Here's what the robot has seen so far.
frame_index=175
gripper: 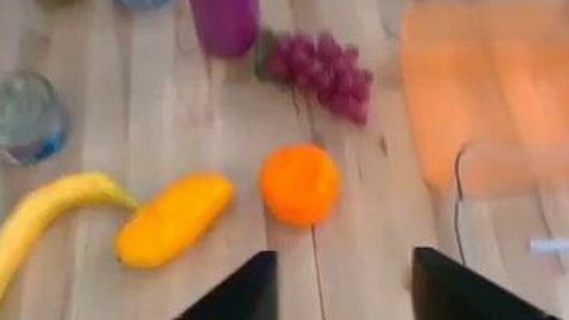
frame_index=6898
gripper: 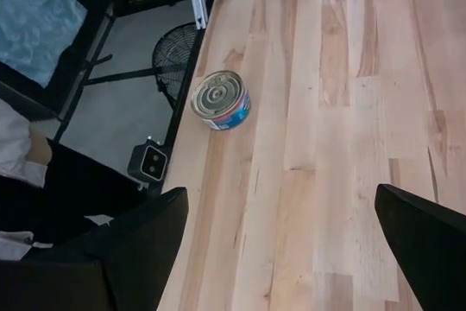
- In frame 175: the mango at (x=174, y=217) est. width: 52 millimetres
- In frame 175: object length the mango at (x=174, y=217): 114 millimetres
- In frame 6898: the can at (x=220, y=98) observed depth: 414 millimetres
